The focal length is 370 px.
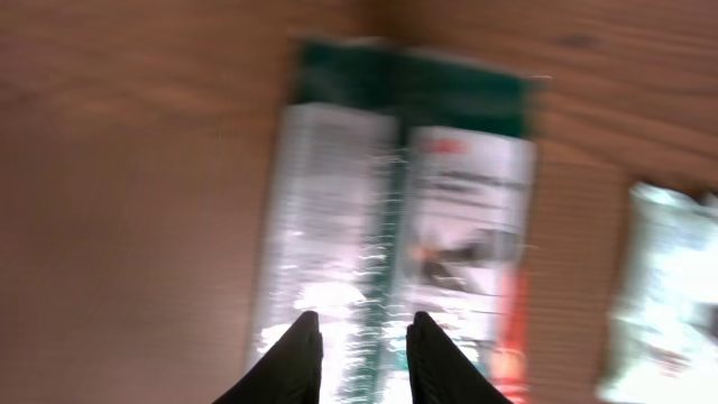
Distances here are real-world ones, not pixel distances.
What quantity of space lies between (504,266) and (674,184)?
134 millimetres

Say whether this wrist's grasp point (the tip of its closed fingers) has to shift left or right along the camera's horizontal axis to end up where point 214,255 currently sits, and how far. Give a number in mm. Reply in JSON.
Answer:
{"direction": "left", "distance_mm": 79}

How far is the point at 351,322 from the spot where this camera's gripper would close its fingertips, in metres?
0.103

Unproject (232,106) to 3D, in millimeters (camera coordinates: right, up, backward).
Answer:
(-71, 52, -199)

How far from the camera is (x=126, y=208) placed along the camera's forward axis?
193 mm

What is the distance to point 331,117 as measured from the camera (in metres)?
0.194

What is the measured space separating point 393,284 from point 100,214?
15.9 cm

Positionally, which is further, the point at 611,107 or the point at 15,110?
the point at 611,107

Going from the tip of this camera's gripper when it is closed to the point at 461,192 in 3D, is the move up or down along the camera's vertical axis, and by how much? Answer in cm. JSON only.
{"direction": "up", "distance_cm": 3.9}

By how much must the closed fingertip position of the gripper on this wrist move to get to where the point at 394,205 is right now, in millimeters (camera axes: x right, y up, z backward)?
(18, 32, -97)

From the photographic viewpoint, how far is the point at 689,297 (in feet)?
0.752

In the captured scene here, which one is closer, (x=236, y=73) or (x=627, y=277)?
(x=236, y=73)

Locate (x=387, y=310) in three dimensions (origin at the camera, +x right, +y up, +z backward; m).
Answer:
(0.013, -0.057, -0.192)

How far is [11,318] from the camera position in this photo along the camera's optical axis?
18.6 cm

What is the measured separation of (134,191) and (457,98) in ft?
0.597

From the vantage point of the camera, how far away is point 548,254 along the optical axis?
0.219 metres

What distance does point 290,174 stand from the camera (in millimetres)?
194

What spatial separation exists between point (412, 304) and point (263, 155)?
4.48 inches

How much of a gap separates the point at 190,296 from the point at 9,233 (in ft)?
0.315

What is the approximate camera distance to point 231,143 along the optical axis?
0.652 ft

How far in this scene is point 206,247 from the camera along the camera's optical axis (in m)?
0.197

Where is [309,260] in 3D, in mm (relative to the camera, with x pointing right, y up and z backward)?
(-28, -31, -193)

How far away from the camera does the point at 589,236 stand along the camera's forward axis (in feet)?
0.729

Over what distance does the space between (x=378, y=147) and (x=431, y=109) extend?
0.037m
